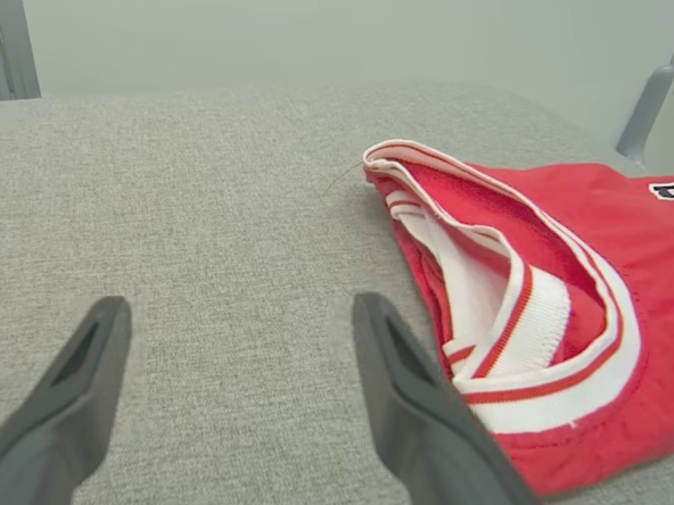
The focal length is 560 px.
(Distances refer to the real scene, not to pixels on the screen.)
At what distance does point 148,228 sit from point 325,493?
143mm

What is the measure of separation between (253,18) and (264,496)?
650 millimetres

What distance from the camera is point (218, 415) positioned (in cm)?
18.2

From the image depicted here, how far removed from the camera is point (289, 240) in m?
0.261

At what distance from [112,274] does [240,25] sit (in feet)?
1.827

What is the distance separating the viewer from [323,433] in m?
0.186

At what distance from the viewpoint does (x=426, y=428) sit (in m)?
0.079

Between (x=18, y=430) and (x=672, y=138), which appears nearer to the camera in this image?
(x=18, y=430)

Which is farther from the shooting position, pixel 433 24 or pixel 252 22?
pixel 433 24

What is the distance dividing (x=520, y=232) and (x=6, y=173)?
25.0 cm

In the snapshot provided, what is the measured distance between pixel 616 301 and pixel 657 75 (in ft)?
2.994

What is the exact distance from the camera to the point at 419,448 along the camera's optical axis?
8.0cm

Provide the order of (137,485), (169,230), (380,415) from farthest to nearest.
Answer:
(169,230) → (137,485) → (380,415)

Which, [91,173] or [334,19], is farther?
[334,19]

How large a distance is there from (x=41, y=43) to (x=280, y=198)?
512mm

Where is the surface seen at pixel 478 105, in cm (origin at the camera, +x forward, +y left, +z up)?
(44.8, -10.2, 10.9)

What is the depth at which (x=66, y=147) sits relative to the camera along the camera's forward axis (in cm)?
30.3

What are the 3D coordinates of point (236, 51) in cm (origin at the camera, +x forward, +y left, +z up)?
(71.6, 12.9, 25.8)

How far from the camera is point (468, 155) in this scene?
1.193 feet

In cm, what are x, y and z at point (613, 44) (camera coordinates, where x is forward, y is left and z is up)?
(92.5, -39.9, 30.6)

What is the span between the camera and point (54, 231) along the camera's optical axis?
23.8cm

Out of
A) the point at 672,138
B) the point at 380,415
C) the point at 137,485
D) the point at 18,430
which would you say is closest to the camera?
the point at 18,430

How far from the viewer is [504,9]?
32.36 inches
